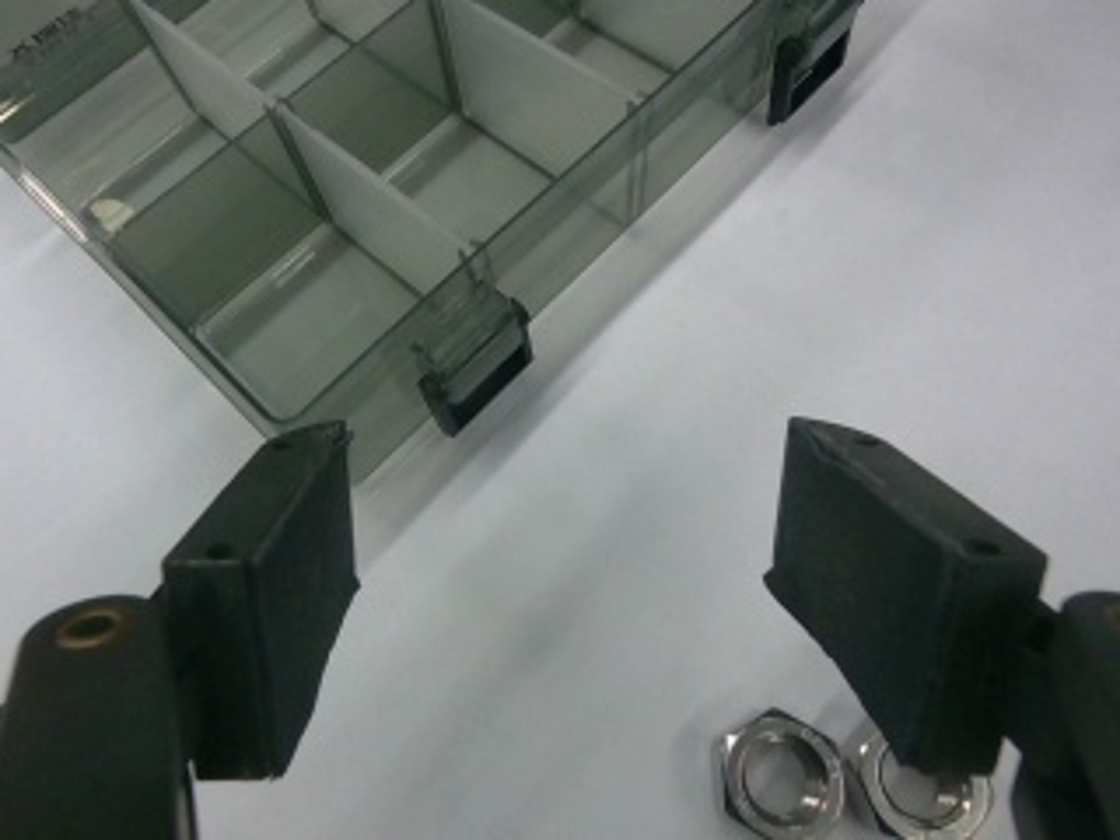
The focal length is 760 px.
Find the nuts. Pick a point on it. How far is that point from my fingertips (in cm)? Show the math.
Where the fingertips would meet: pixel (571, 470), depth ≈ 11.4 cm
Nuts: pixel (778, 778), depth ≈ 13.9 cm
Ahead = object depth − fingertip depth = 13.9 − 11.4 = 2.5 cm
Right of the fingertips ≈ 4.0 cm
Down from the fingertips ≈ 5.9 cm
Straight-line distance = √(ahead² + right² + down²) = √(2.5² + 4.0² + 5.9²) = 7.6 cm
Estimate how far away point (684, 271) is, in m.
0.19
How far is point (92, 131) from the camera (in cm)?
21.3
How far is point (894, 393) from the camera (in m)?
0.17
